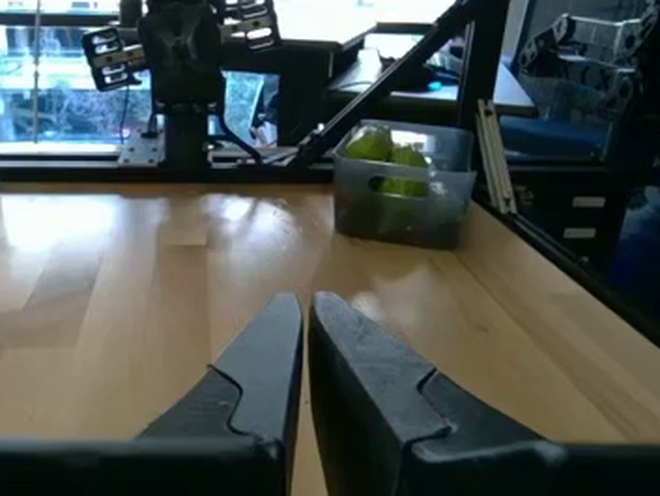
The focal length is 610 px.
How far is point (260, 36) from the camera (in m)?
0.587
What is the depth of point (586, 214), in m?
0.831
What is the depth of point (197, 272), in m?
0.541
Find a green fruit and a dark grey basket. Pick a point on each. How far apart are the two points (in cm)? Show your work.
Green fruit: at (369, 146), depth ≈ 65.7 cm
Dark grey basket: at (416, 221), depth ≈ 59.8 cm
Gap in the image plane ≈ 8.7 cm
Depth gap = 65.7 − 59.8 = 5.9 cm
Total distance = √(gap in the image plane² + depth gap²) = √(8.7² + 5.9²) = 10.5 cm
